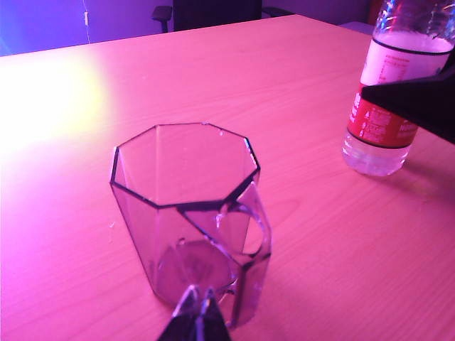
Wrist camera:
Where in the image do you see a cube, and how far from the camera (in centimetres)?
There isn't a cube in this view.
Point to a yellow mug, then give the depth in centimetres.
I don't see a yellow mug.
